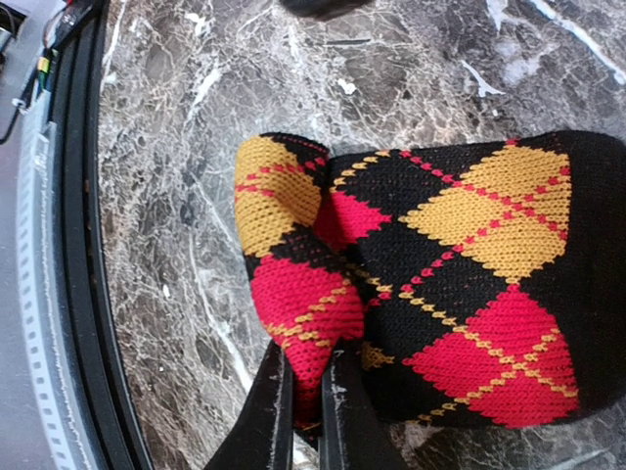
What's the distance to the spot at pixel (x=242, y=454) from the camera position? roughly 0.042 m
0.2 m — is the spot at pixel (x=409, y=154) closer than that to the camera? (Y/N) Y
distance camera the spot at pixel (x=32, y=248) roughly 0.184 m
Depth estimate for the spot at pixel (x=209, y=416), please. roughly 0.114 m
Any idea how far the spot at pixel (x=409, y=154) is from the spot at pixel (x=248, y=188)? roughly 0.043 m
What's the distance to the spot at pixel (x=127, y=130) from the camera position? roughly 0.154 m
Could you estimate how far the spot at pixel (x=248, y=188) is from the camera? roughly 0.081 m
